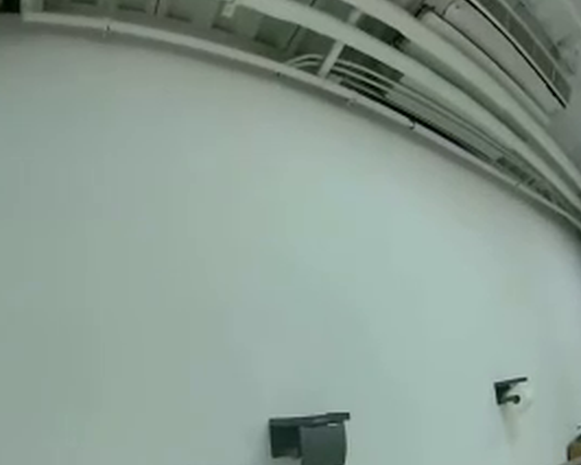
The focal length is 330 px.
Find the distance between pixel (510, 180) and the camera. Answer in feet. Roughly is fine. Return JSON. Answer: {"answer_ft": 8}
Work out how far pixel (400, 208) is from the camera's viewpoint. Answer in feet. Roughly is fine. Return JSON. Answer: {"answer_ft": 5}
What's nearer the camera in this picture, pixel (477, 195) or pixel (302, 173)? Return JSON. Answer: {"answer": "pixel (302, 173)"}
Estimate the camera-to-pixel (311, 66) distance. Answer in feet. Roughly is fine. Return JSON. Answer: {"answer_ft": 5}
